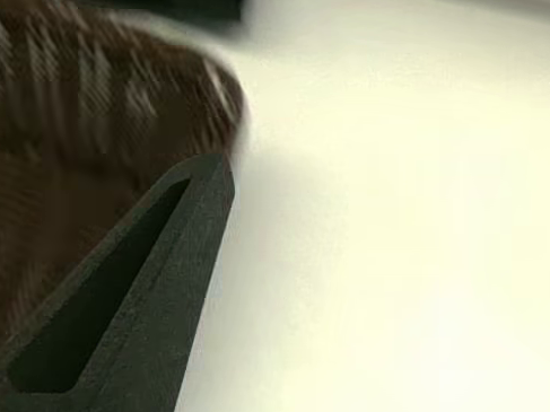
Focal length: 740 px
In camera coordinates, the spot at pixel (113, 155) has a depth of 0.472 meters.
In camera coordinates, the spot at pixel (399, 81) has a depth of 0.590 meters.
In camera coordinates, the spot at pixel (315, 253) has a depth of 0.504 meters.
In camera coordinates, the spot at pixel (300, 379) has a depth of 0.460 meters.
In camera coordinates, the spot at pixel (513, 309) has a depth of 0.516 meters.
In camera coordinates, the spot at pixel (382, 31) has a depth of 0.610 meters.
